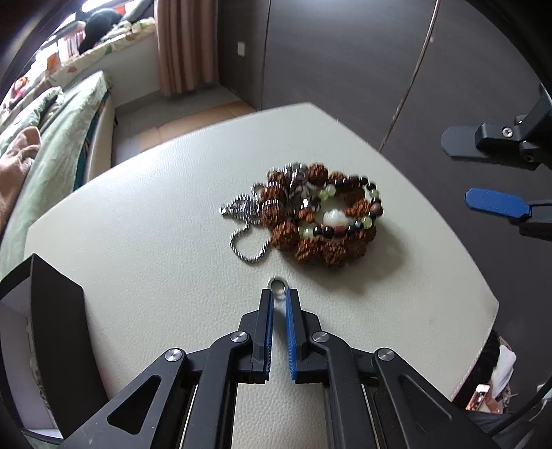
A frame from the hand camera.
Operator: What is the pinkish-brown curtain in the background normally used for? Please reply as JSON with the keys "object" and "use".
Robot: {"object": "curtain", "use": "covering a window or opening for privacy or to block light"}
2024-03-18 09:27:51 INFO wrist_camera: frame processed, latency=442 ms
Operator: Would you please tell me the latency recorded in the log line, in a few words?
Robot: 442 ms
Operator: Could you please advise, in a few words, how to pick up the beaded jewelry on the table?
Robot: Gently, without snagging or pulling the strands.
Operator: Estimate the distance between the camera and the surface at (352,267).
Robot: Maybe 14.3 centimeters.
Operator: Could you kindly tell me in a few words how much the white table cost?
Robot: I can't tell from the photo.
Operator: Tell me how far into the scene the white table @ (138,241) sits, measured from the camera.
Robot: Approximately 13.8 centimeters.
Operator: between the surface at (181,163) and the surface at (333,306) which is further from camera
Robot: I think the surface at (181,163).
